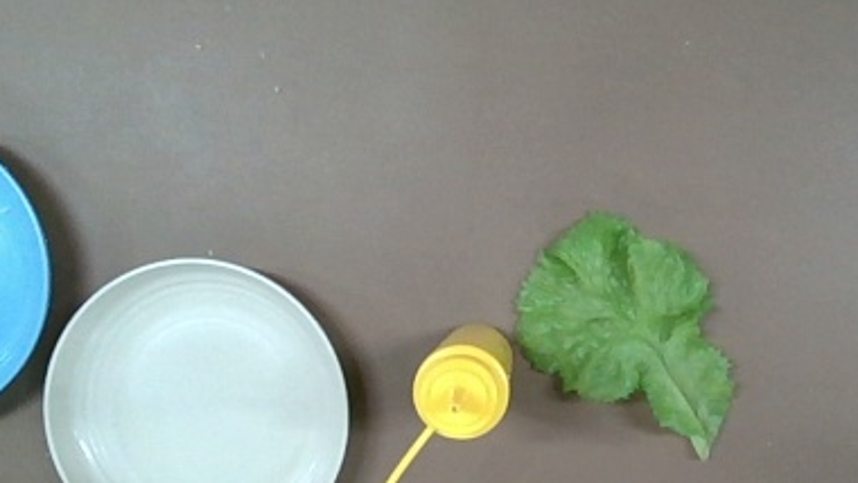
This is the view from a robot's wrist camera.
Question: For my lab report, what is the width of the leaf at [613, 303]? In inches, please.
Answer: approx. 5.7 in

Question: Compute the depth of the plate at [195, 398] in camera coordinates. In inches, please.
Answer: approx. 22.6 in

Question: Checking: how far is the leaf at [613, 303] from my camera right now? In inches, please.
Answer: approx. 22.0 in

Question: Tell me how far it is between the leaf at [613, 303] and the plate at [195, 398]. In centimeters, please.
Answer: approx. 28.1 cm

